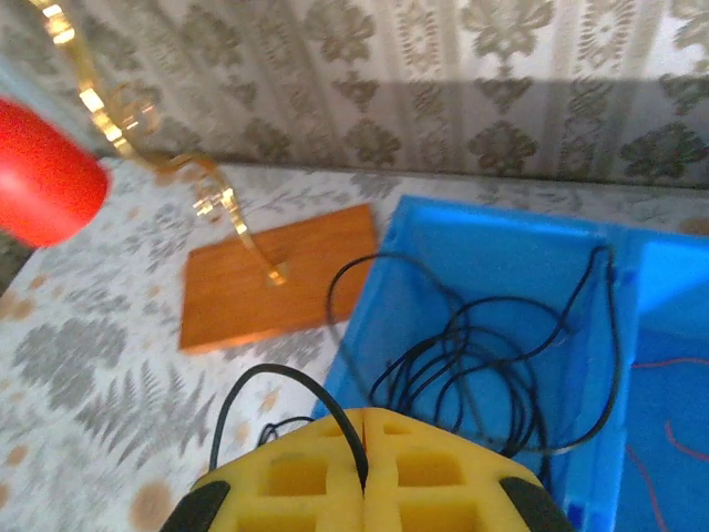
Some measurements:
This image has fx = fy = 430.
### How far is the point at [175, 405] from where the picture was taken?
414 millimeters

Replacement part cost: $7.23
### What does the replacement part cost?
The replacement part costs $7.23.

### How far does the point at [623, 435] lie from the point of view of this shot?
215 millimeters

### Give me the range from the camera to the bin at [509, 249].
314 millimeters

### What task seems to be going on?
The yellow gripper seems to be handling a black cable that is partly coiled in a blue bin.

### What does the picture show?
A yellow gripper is over a floral-patterned surface with a blue divided bin holding black cable, a wooden board with a curved gold-coloured arm, and a red object at the left.

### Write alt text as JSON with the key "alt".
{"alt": "Yellow gripper near a blue bin holding a coiled black cable, beside a wooden base with a gold-coloured curved arm"}

